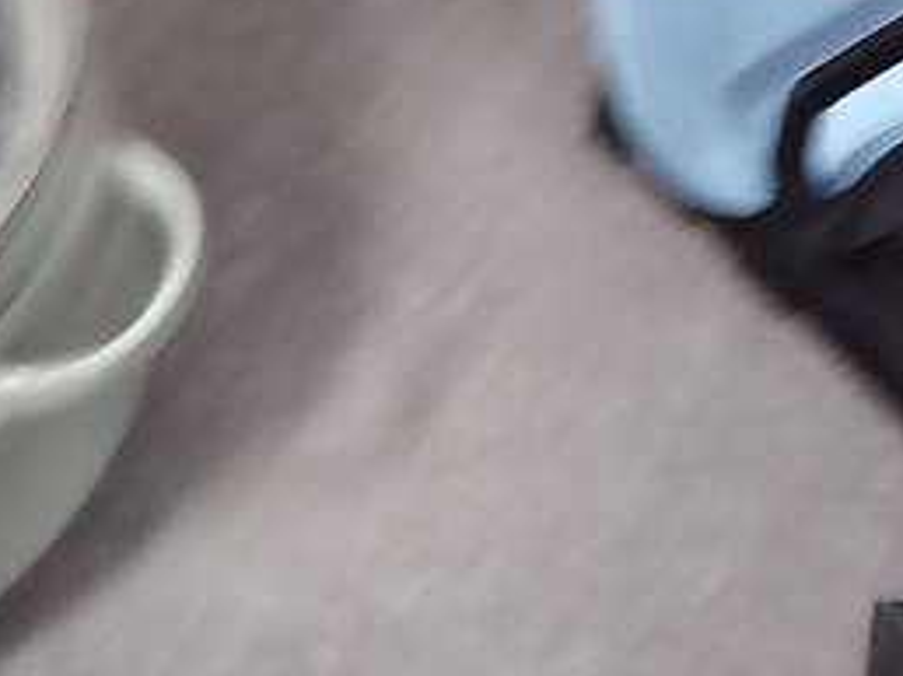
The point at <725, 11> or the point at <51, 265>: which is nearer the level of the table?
the point at <725, 11>
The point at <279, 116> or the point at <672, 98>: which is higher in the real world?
the point at <672, 98>
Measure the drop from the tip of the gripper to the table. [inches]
11.4 inches
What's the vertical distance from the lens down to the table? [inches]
16.1 inches
